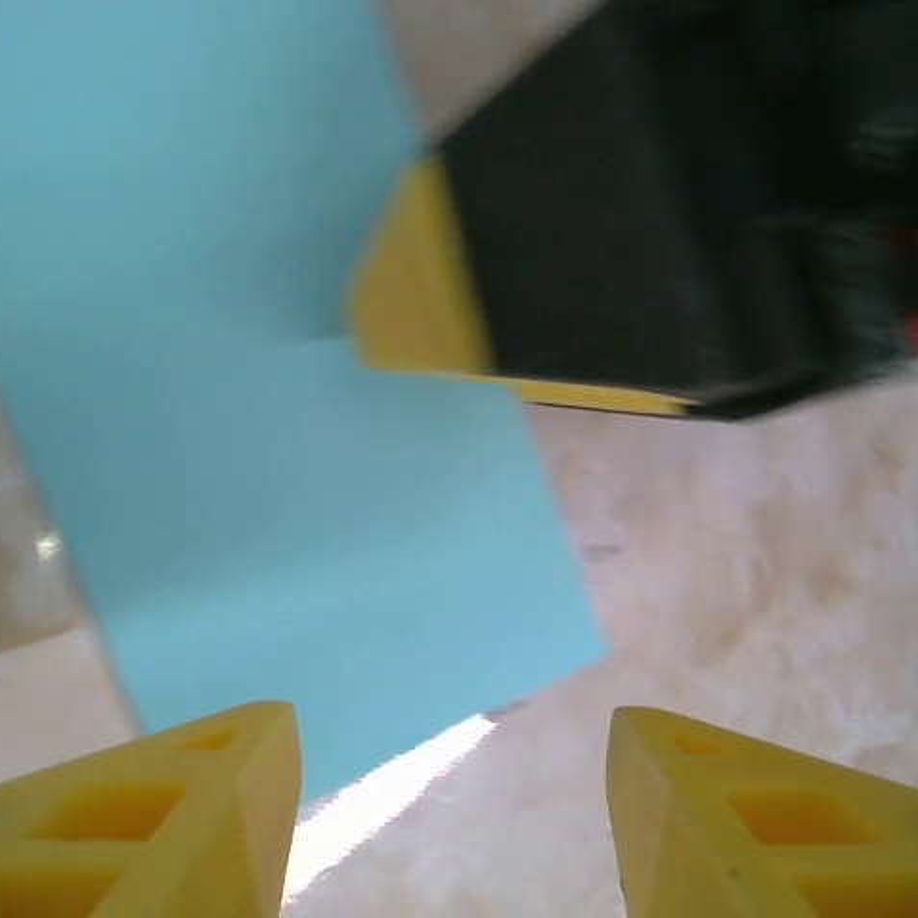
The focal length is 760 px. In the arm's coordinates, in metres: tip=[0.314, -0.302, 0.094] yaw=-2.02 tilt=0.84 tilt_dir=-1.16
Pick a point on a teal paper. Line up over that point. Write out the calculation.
Teal paper: at (152, 180)
Going straight down, the gripper lands at: (231, 671)
Error right in the picture: about -0.023 m
Error up in the picture: about 0.102 m
Picture right, in the arm's axes = (cos(yaw), sin(yaw)) = (cos(-2.02), sin(-2.02)) = (-0.434, -0.901)
Picture up, in the arm's axes = (-sin(yaw), cos(yaw)) = (0.901, -0.434)
Move = error right * picture right + error up * picture up = -0.023 * (-0.434, -0.901) + 0.102 * (0.901, -0.434) = (0.102, -0.024) m
New position = tip + move = (0.314, -0.302) + (0.102, -0.024) = (0.416, -0.326) m
Length of the move = sqrt(0.102^2 + (-0.024)^2) = 0.105 m
Lined up to begin with (within 0.02 m)? 0.105 >= 0.02, so no
